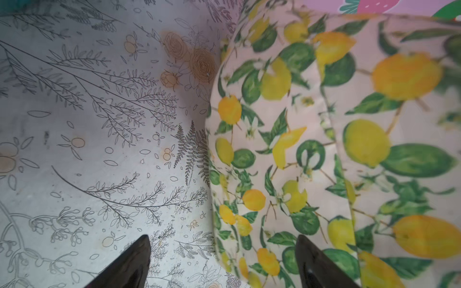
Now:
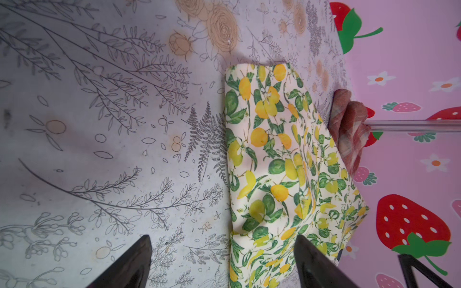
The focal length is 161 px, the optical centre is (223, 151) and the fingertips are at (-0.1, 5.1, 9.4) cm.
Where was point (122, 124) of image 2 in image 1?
[125, 139]
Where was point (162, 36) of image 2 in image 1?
[156, 74]
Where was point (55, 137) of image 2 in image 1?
[77, 150]
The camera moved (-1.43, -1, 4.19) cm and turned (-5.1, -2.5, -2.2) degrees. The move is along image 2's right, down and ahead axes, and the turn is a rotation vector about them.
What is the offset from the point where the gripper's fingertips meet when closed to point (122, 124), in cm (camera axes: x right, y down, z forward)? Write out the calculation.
In image 1: (125, 139)
Lens distortion: small
With the camera's turn undone = (125, 139) rotated by (5.1, 2.5, 2.2) degrees = (134, 121)
Parallax in x = 134 - 122 = 12 px
Pixels from centre = 134 - 223 = -89 px
Depth = (focal length · move right - pixels from centre · move ahead) / parallax = (161 · (-1.43) - (-89) · 4.19) / 12 = (-230.23 - (-372.91)) / 12 = 142.68 / 12 = 11.9 cm
Right of the camera = (x - centre x) · depth / focal length = (122 - 223) · 11.9 / 161 = -7.5 cm
Down from the camera = (y - centre y) · depth / focal length = (124 - 151) · 11.9 / 161 = -2.0 cm
Offset = (right, down, depth) - fingertips = (-7.5, -2.0, 11.9) - (-0.1, 5.1, 9.4) = (-7.4, -7.1, 2.5) cm
Would closing now pinch that exact spot? no
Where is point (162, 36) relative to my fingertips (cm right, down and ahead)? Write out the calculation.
In image 1: (156, 74)
Lens distortion: small
With the camera's turn undone = (156, 74) rotated by (5.1, 2.5, 2.2) degrees = (164, 55)
Parallax in y = 55 - 36 = 19 px
Pixels from centre = 55 - 151 = -96 px
Depth = (focal length · move down - pixels from centre · move ahead) / parallax = (161 · (-1) - (-96) · 4.19) / 19 = (-161 - (-402.24)) / 19 = 241.24 / 19 = 12.7 cm
Right of the camera ≈ -4.8 cm
Down from the camera ≈ -8.5 cm
Offset = (right, down, depth) - fingertips = (-4.8, -8.5, 12.7) - (-0.1, 5.1, 9.4) = (-4.7, -13.6, 3.3) cm
Would closing now pinch that exact spot? no
